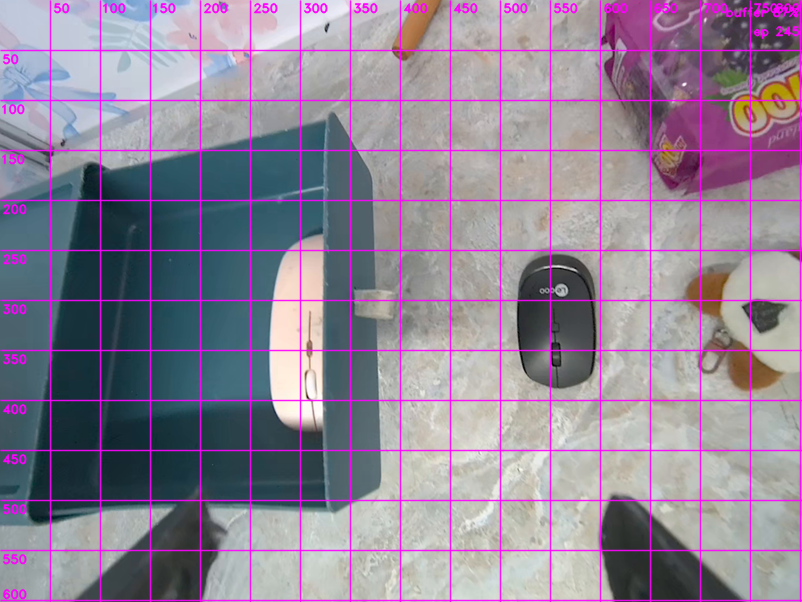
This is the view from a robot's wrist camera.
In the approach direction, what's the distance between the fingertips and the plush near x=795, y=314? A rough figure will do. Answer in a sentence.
The approach-axis offset between the TCP and the plush near x=795, y=314 is 18 centimetres.
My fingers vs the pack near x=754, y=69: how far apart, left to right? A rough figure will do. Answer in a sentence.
The lateral move that lines the hand up with the pack near x=754, y=69 is 24 centimetres to the right.
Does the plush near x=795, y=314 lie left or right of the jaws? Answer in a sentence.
Relative to the end effector, the plush near x=795, y=314 falls on the right.
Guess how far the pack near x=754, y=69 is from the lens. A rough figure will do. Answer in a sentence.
The depth of the pack near x=754, y=69 is 31 centimetres.
